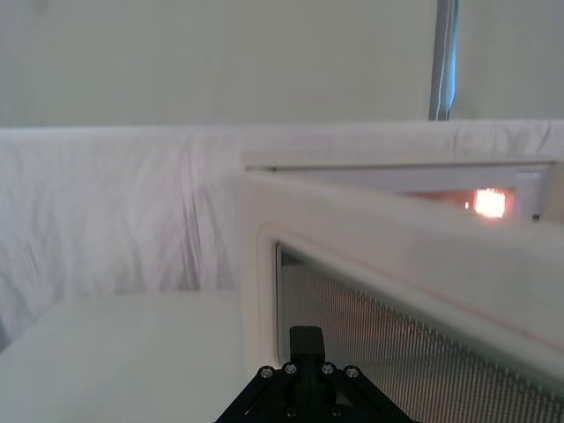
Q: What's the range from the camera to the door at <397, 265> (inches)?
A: 7.2 in.
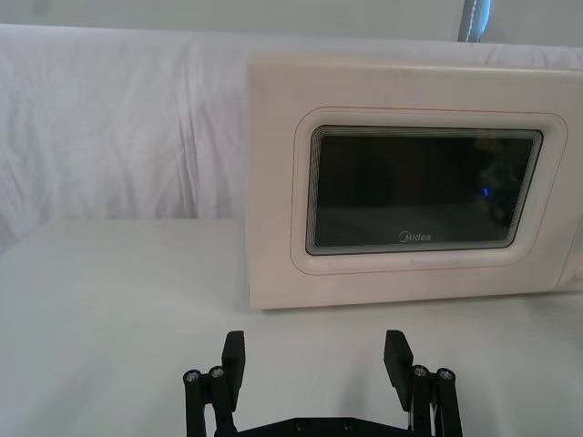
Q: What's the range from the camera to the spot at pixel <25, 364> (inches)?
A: 12.6 in.
